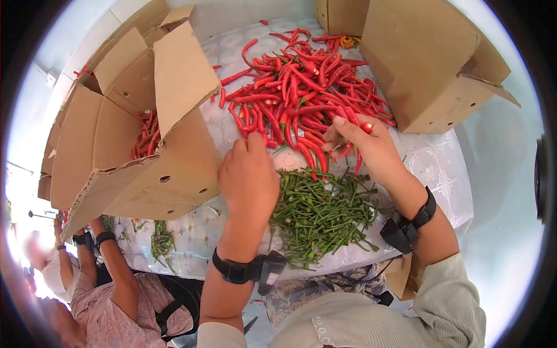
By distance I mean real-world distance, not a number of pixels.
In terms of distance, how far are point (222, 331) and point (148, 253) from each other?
245 mm

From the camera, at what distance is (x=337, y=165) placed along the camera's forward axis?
0.957 feet

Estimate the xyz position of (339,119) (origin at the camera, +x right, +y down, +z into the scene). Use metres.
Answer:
(0.079, -0.077, 0.211)

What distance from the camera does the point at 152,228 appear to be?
310mm

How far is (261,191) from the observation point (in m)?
0.233

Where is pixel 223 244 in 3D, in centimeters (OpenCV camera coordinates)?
(-7.6, 9.1, 22.8)

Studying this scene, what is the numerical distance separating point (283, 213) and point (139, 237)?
35.4cm

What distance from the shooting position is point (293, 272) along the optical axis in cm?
26.5

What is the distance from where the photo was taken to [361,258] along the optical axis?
25.6 centimetres

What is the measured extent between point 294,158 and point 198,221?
20.9cm

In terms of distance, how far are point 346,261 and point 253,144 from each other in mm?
236

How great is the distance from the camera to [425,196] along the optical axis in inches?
7.37

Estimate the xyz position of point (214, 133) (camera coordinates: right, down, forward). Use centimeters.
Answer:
(-13.0, -9.4, 33.8)

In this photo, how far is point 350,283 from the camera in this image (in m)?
0.363

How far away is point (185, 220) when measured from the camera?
0.308 metres

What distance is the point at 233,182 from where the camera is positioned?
0.233 metres

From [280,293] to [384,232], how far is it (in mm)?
330

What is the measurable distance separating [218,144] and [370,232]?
31.9 centimetres
